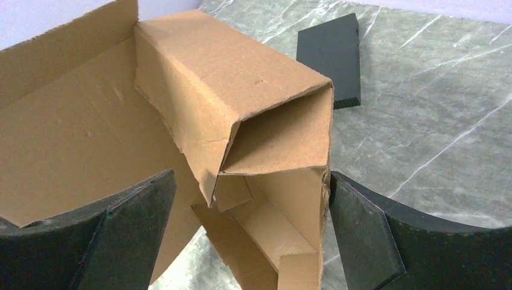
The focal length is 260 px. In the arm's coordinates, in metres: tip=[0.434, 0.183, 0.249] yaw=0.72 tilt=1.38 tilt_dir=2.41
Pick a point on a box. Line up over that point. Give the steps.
Box: at (230, 125)
Spot straight below the gripper: (250, 176)
Error right in the image ≈ 0.009 m, ignoring height (the point only appears left of the landing spot because of the viewpoint)
Error up in the image ≈ 0.015 m
Image right, in the arm's axes = (cos(yaw), sin(yaw)) = (cos(0.72), sin(0.72)) = (0.752, 0.659)
Image up, in the arm's axes = (-sin(yaw), cos(yaw)) = (-0.659, 0.752)
Move = error right × image right + error up × image up = 0.009 × (0.752, 0.659) + 0.015 × (-0.659, 0.752) = (-0.003, 0.017) m
New position = tip + move = (0.434, 0.183) + (-0.003, 0.017) = (0.431, 0.200) m
Length of the move = √((-0.003)² + 0.017²) = 0.017 m
Already lined up (within 0.02 m)? 0.017 < 0.02, so yes
